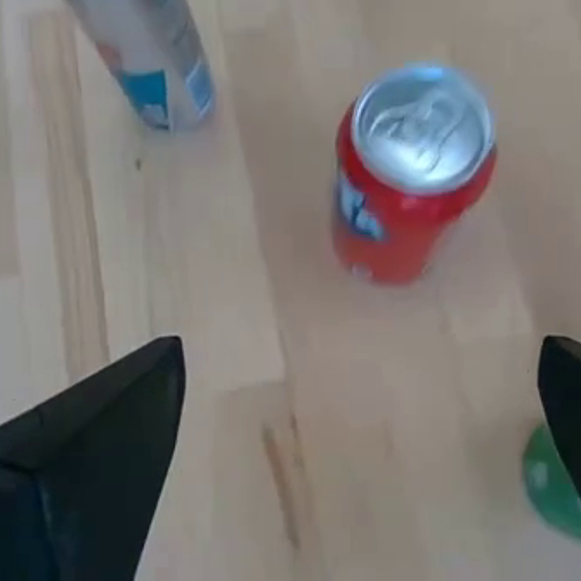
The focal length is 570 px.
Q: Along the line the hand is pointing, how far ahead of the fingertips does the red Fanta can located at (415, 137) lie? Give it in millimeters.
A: The forward offset of the red Fanta can located at (415, 137) from the gripper's fingertips along the approach axis is 114 millimeters.
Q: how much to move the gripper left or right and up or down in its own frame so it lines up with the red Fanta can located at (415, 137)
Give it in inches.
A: To center the red Fanta can located at (415, 137) on the tool axis, the gripper moves 0.9 inches right and 1.1 inches up.
